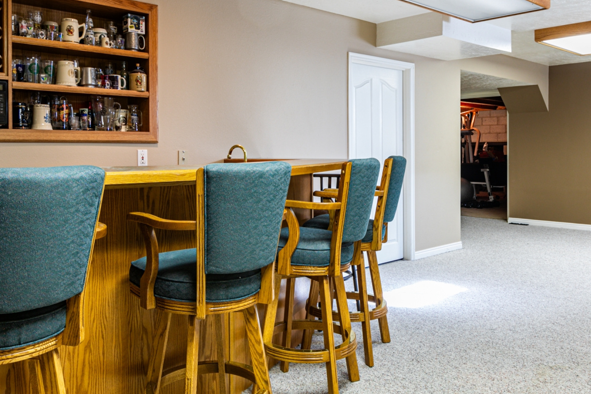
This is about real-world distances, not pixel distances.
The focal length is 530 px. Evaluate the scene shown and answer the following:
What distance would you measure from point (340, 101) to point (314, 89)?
34cm

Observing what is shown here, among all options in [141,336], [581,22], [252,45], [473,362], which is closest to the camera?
[141,336]

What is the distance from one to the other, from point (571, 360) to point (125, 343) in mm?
2303

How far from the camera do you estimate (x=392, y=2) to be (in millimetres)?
4165

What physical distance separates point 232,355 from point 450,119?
173 inches

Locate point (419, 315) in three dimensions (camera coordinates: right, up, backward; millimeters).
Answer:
(844, -805, -3587)

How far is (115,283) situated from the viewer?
1.87 metres

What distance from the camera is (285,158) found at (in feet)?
13.5

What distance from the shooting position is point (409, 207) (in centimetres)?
547

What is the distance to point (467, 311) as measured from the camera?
12.0ft

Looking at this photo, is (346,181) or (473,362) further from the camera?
(473,362)

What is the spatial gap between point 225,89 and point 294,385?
2.19 meters

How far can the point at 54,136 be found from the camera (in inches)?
118

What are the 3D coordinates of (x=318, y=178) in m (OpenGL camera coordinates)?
(0.20, 0.15, -4.50)

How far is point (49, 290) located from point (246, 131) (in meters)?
2.85

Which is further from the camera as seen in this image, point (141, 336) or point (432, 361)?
point (432, 361)

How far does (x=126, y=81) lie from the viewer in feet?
10.9

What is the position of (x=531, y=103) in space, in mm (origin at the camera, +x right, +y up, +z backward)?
(3490, 1383, -7850)

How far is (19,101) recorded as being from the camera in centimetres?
296

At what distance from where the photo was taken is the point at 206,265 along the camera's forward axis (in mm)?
1573

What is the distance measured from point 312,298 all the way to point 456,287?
190 centimetres

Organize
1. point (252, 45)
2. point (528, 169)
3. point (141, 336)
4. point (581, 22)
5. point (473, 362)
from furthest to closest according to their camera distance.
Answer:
point (528, 169)
point (581, 22)
point (252, 45)
point (473, 362)
point (141, 336)

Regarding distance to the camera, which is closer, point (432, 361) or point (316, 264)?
point (316, 264)
